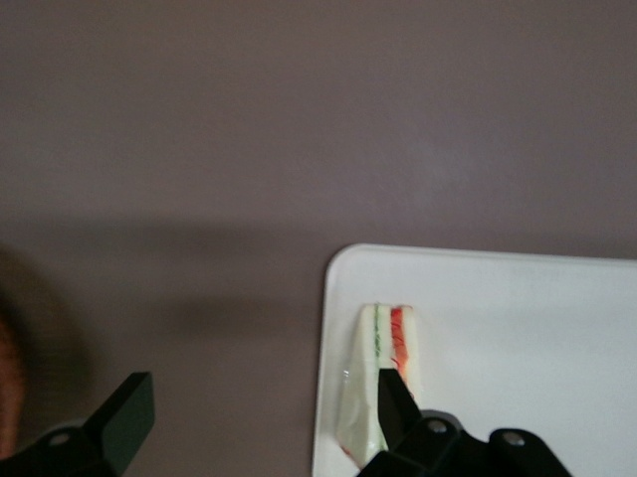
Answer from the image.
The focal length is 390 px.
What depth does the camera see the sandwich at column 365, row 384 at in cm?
33.2
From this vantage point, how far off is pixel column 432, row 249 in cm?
37.1
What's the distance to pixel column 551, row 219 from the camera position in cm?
37.6
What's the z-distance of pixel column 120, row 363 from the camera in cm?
36.6
